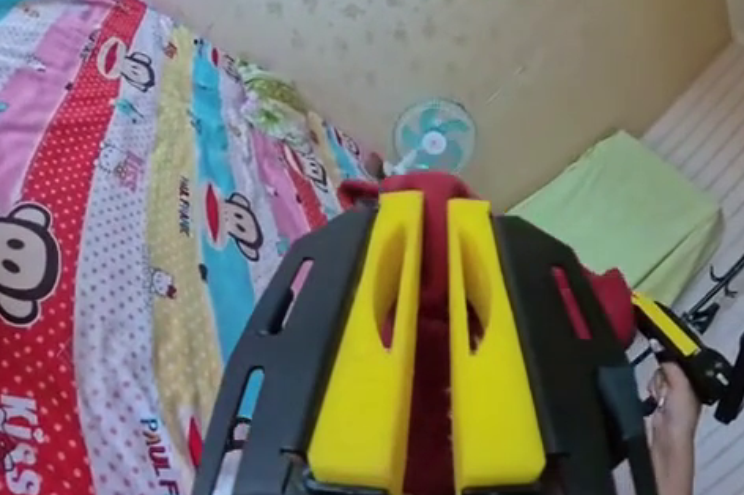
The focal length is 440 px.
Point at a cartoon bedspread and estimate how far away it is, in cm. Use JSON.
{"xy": [115, 212], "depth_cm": 54.9}
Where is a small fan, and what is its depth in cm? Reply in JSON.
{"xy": [437, 133], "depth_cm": 172.7}
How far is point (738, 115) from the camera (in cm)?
231.7
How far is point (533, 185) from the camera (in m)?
2.576
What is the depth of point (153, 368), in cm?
42.8
